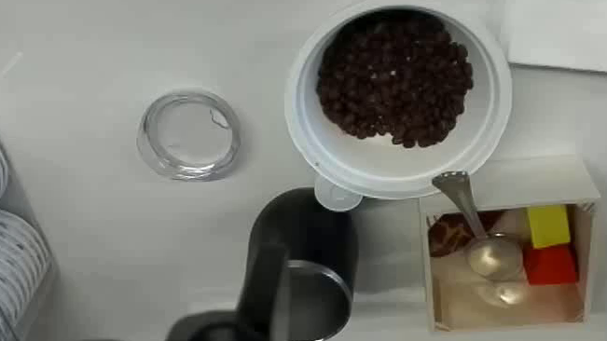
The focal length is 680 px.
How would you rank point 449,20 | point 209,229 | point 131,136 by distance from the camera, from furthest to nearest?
point 209,229 > point 131,136 > point 449,20

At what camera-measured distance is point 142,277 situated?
21.76 inches

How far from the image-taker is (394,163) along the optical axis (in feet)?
1.459

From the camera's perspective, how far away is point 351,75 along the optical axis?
41.8cm

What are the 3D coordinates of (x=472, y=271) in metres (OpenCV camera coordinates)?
(0.125, 0.075, 0.499)

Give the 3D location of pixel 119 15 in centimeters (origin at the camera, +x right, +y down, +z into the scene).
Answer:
(-11.3, -9.5, 43.2)

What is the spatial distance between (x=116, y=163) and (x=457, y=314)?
0.272 metres

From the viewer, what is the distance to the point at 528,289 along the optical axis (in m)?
0.492

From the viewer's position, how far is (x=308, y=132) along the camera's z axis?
0.434 metres

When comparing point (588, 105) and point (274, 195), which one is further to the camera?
point (274, 195)

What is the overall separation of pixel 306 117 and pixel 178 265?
0.183 meters

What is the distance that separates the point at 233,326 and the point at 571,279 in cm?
40.8

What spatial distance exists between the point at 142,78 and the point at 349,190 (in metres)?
0.154

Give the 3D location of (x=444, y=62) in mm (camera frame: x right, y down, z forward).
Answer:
(85, -65, 411)

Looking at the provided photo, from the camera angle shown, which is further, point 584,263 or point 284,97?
point 584,263

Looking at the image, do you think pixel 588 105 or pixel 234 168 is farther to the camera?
pixel 234 168

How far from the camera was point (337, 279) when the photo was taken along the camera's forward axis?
1.440ft

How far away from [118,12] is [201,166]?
11.9cm

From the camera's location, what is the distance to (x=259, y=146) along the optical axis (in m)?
0.478

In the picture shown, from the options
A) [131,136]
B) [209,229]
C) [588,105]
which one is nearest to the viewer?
[588,105]

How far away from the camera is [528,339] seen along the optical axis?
55.4 cm

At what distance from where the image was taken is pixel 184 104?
46.5 cm

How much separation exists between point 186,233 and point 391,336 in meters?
0.189
